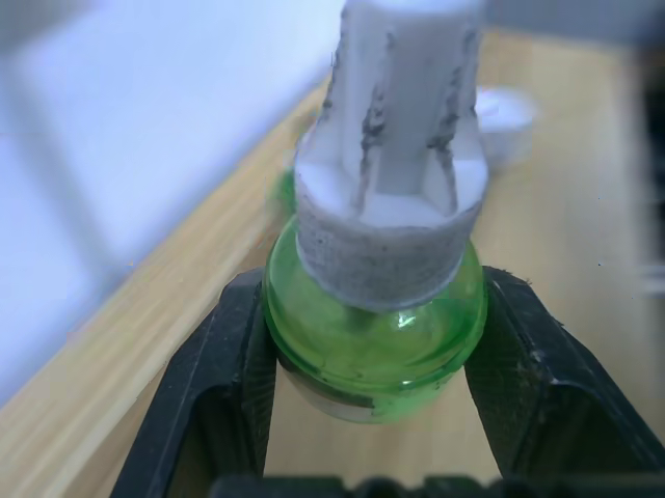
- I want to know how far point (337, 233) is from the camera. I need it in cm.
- 5.4 cm
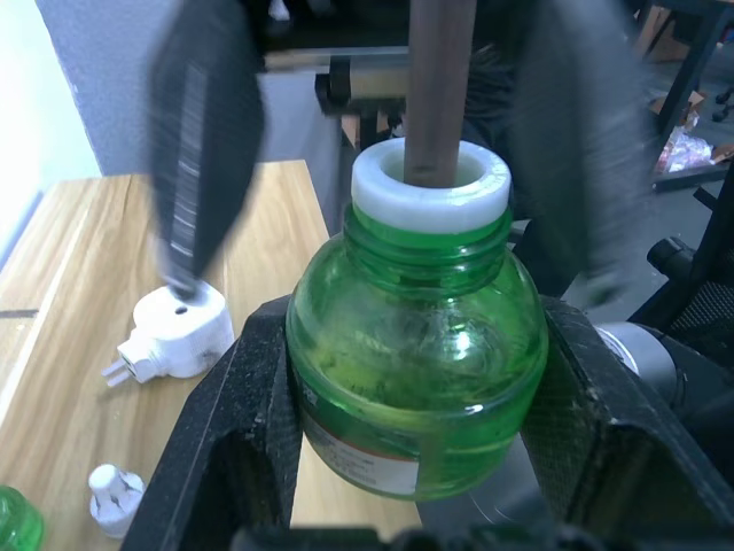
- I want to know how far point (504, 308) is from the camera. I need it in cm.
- 6.6 cm
